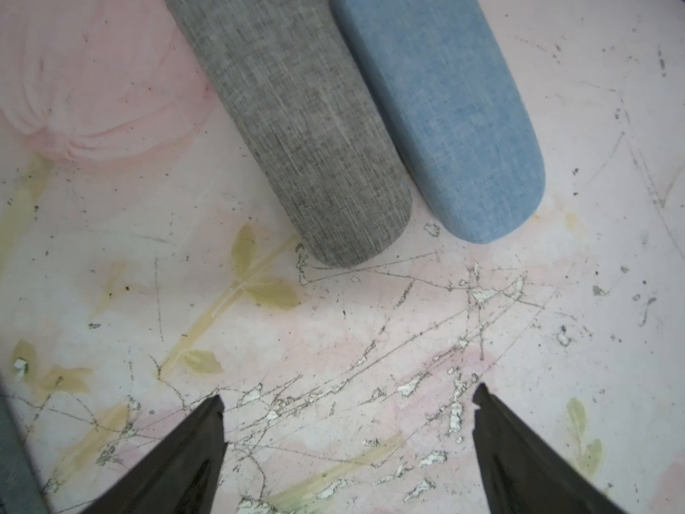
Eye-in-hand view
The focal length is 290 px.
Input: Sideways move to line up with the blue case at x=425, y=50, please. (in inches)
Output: 1.3 inches right, more or less.
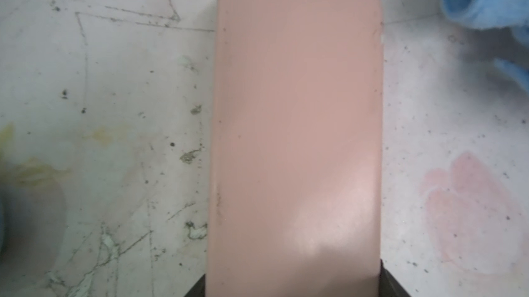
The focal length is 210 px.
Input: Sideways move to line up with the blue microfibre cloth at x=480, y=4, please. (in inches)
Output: 2.7 inches right, more or less.
